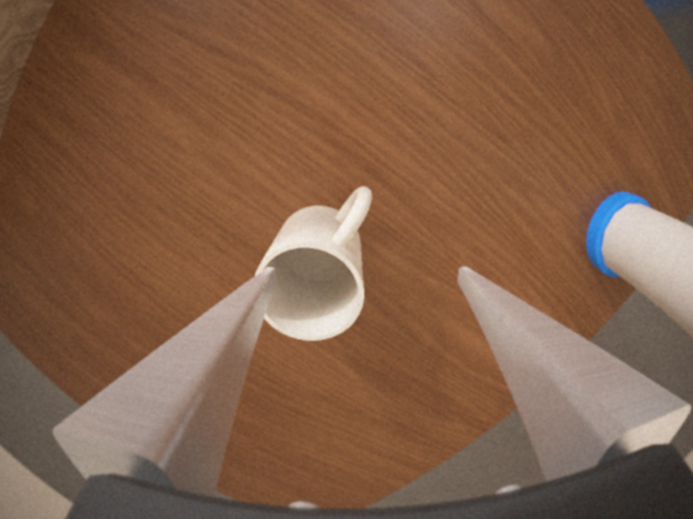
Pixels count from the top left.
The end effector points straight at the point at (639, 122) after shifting 29 cm right and 9 cm up.
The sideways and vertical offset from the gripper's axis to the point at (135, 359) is 27 cm left and 19 cm down.
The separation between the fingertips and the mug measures 15 cm.
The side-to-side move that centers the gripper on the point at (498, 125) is 12 cm right.
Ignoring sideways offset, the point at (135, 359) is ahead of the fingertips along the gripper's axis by 14 cm.
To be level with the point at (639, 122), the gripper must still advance 14 cm.
